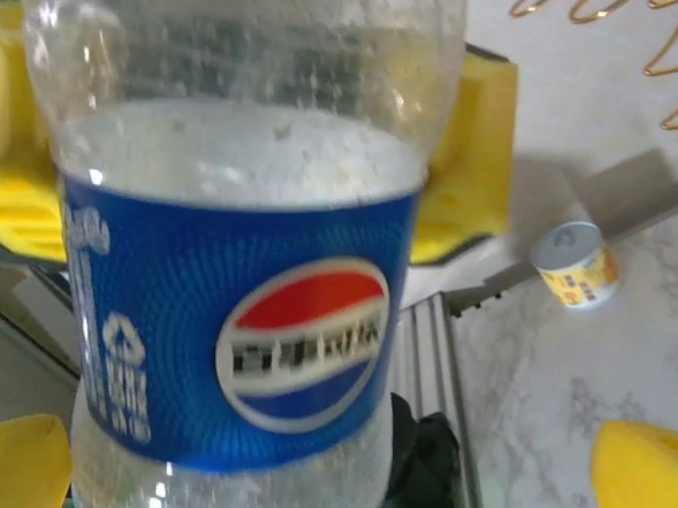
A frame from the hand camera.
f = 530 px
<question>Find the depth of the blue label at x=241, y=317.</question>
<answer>approx. 0.064m</answer>
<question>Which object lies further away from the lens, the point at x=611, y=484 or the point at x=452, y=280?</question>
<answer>the point at x=452, y=280</answer>
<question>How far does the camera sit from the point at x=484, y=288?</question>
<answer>approx. 0.735m</answer>
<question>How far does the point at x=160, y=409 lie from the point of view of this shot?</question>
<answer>approx. 0.069m</answer>
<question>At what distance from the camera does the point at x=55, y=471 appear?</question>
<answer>approx. 0.090m</answer>
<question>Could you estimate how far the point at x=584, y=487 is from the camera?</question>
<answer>approx. 0.435m</answer>
